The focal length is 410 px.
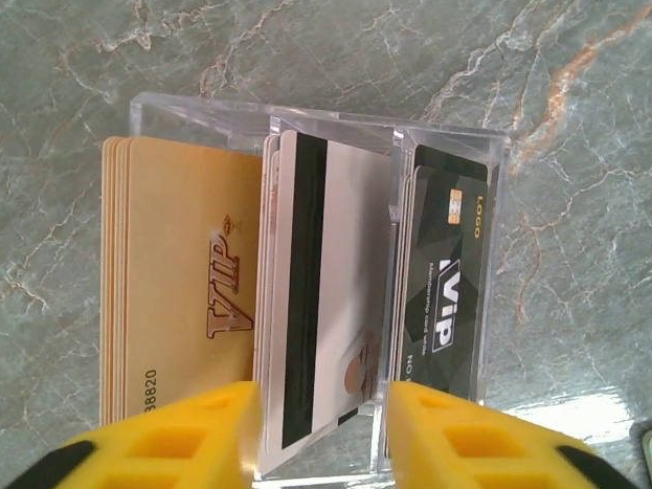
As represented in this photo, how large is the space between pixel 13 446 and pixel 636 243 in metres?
0.271

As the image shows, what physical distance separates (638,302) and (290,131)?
0.528ft

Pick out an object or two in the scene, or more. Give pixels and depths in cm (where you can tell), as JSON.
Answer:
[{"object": "pale striped card", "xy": [334, 258], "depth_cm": 11.9}, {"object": "clear tray", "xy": [449, 137]}]

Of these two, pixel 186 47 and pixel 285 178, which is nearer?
pixel 285 178

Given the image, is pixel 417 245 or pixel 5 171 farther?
pixel 5 171

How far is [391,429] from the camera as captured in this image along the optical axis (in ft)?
0.296

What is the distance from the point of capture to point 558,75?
0.530 ft

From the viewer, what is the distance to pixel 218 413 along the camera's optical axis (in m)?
0.073

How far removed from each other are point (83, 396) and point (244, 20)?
6.47 inches

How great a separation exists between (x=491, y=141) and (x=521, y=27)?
45 millimetres

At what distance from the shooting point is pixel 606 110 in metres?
0.163

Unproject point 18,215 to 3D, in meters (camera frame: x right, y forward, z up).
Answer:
(-0.123, 0.160, 0.012)

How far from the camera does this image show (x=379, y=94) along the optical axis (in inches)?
6.31

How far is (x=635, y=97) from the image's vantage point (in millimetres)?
163

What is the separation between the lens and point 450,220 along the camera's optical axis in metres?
0.133

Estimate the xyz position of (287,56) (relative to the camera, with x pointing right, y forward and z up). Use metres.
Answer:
(-0.015, 0.158, 0.073)

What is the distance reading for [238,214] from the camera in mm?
112
